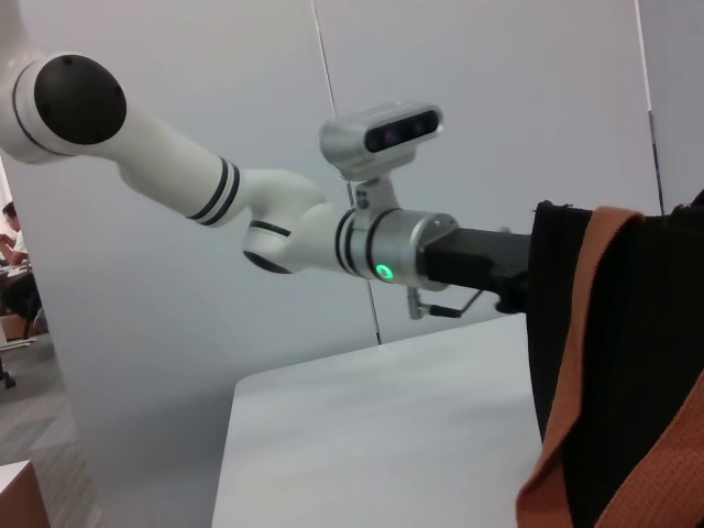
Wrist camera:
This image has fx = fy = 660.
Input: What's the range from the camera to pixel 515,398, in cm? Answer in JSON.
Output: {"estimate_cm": 60.1}
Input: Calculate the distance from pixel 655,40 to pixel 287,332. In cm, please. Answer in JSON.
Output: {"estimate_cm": 58.0}
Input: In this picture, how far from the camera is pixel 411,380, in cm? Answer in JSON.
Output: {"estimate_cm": 69.5}
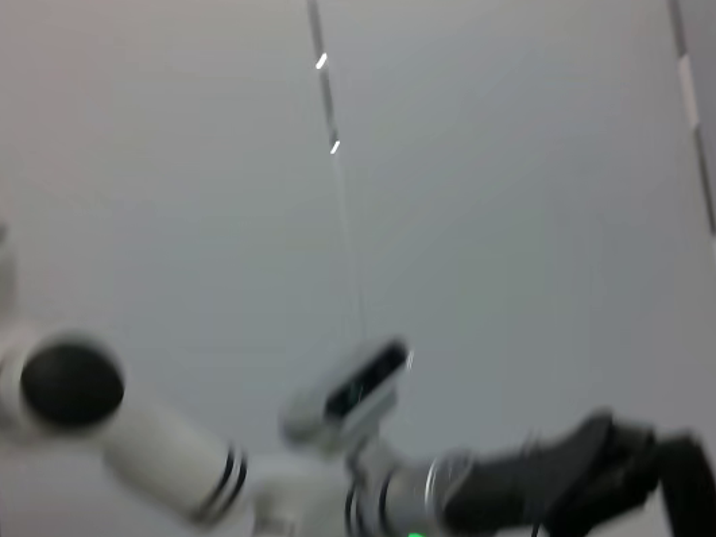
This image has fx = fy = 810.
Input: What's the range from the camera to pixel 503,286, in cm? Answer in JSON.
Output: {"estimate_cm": 85.5}
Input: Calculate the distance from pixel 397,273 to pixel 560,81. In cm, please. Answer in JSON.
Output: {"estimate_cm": 27.0}
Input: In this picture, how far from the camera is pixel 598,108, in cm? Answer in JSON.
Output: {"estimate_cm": 87.2}
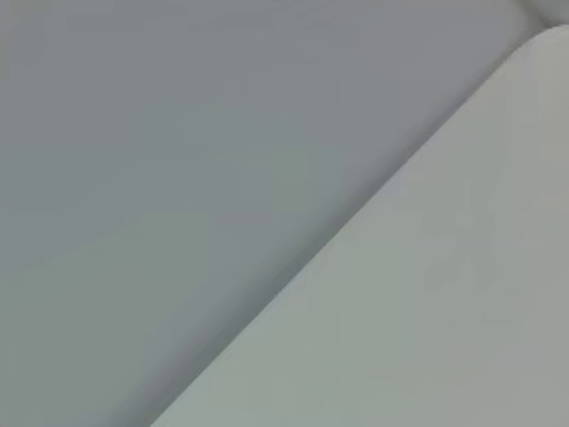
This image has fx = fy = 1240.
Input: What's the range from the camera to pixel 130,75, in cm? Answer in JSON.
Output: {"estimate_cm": 68.2}
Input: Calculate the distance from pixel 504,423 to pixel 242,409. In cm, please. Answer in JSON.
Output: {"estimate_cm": 18.2}
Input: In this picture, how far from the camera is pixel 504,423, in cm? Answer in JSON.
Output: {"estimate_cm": 55.9}
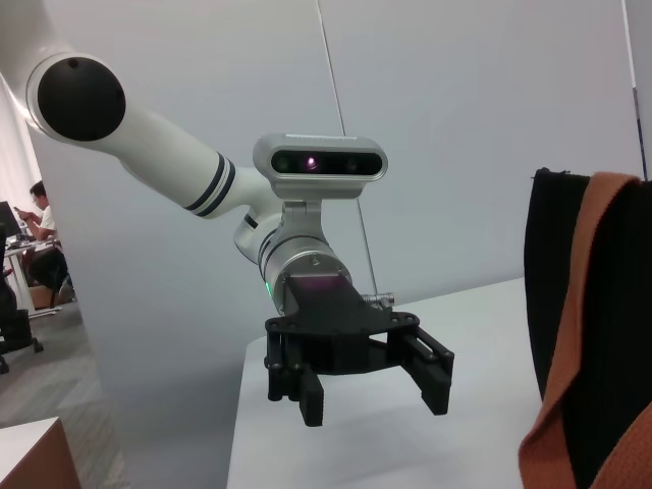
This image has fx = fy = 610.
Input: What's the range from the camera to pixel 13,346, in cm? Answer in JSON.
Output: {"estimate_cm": 326.1}
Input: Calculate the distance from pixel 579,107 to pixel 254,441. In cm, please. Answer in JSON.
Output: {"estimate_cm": 61.5}
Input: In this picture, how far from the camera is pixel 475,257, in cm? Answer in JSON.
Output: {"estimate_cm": 85.5}
